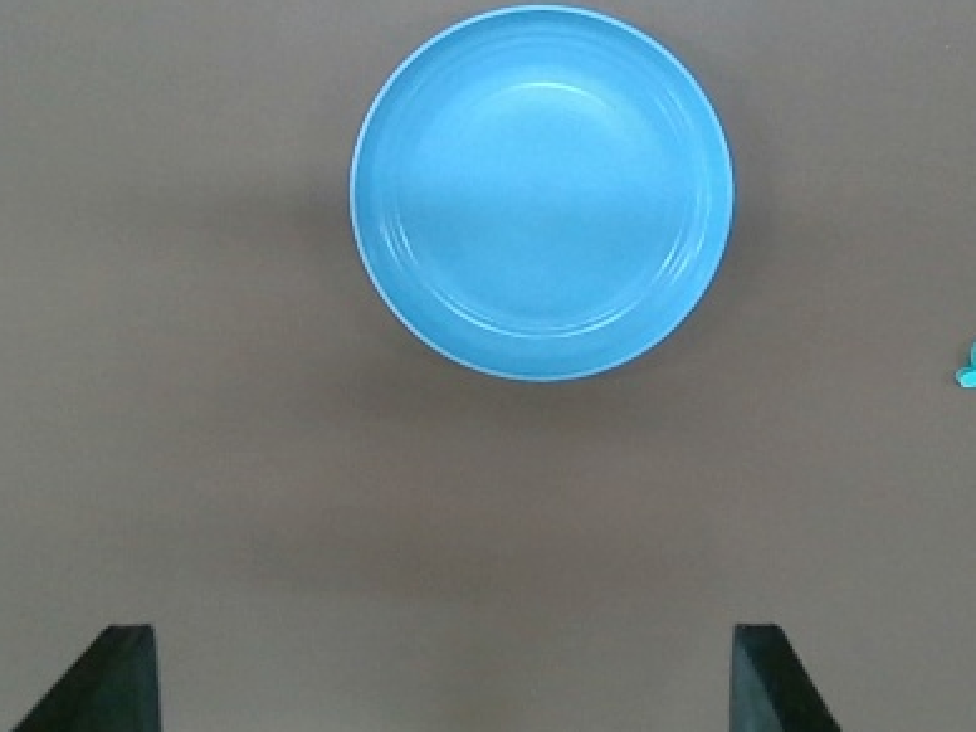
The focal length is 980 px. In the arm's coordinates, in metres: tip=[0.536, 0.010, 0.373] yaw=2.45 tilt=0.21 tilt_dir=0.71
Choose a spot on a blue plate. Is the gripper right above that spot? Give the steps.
Blue plate: at (542, 189)
Going straight down, the gripper lands at: (512, 190)
Gap right in the image ≈ 0.016 m
Gap up in the image ≈ 0.000 m
Image right, in the arm's axes = (cos(yaw), sin(yaw)) = (cos(2.45), sin(2.45)) = (-0.770, 0.638)
Image up, in the arm's axes = (-sin(yaw), cos(yaw)) = (-0.638, -0.770)
Move = gap right × image right + gap up × image up = 0.016 × (-0.770, 0.638) + 0.000 × (-0.638, -0.770) = (-0.012, 0.010) m
Target = tip + move = (0.536, 0.010) + (-0.012, 0.010) = (0.524, 0.020) m
Distance to move = √((-0.012)² + 0.010²) = 0.016 m
Lined up (within 0.02 m)? 0.016 < 0.02, so yes
